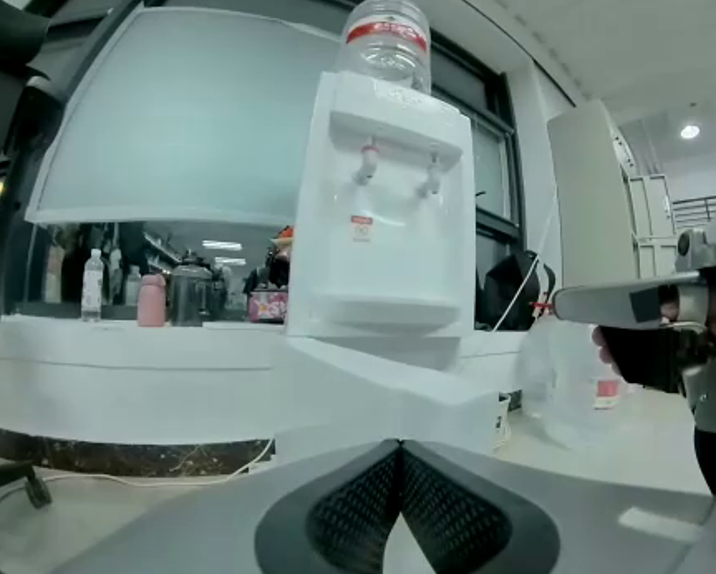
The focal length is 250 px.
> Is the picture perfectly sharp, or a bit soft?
A bit soft.
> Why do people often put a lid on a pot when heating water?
A lid keeps heat in, so the water boils faster.
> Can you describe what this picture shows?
A white water dispenser with a large clear bottle on top stands by a window, with a ledge holding several bottles to its left and gripper jaws in the foreground.
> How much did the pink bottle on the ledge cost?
I can't tell from the photo.
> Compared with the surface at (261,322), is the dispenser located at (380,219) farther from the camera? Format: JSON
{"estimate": false}
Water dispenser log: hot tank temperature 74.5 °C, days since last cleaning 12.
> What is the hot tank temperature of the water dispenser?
74.5 °C
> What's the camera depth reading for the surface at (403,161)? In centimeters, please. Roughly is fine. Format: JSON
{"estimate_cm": 42}
